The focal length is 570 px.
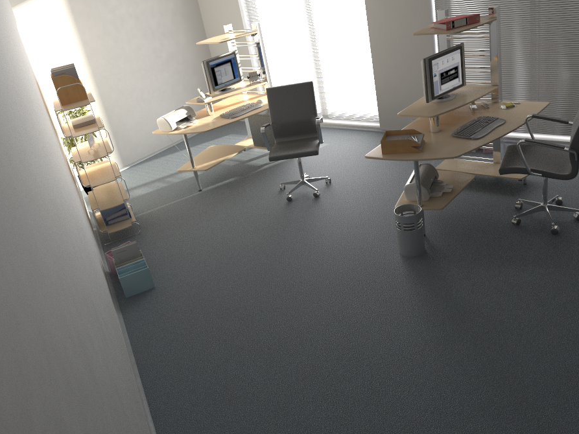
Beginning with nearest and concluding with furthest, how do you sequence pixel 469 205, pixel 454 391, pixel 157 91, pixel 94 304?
pixel 94 304 < pixel 454 391 < pixel 469 205 < pixel 157 91

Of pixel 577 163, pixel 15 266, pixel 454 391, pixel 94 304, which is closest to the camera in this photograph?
pixel 15 266

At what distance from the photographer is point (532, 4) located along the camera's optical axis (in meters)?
5.42

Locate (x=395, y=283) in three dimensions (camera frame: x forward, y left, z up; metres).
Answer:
(4.22, -0.78, -0.49)

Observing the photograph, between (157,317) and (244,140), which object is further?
(244,140)

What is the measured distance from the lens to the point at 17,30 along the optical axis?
201 inches

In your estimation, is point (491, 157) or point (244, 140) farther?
point (244, 140)

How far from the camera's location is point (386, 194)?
219 inches

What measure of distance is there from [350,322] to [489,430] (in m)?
1.21

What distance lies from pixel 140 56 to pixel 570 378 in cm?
643

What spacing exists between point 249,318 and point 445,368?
4.76 ft

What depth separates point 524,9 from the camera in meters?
5.49

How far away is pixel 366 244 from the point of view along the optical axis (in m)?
4.79

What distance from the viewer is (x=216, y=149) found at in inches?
268

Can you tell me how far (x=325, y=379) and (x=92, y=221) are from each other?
3.74 m

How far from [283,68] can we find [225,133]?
1.26m

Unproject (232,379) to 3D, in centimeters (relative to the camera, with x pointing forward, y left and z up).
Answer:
(363, 36, -102)

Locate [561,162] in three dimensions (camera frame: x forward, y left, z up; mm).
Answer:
(4357, -2076, 419)

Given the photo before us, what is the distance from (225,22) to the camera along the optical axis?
8.01 metres

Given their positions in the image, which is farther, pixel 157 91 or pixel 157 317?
pixel 157 91

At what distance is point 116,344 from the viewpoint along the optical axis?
3190 mm

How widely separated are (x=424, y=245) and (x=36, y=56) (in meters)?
4.91

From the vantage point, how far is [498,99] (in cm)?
510
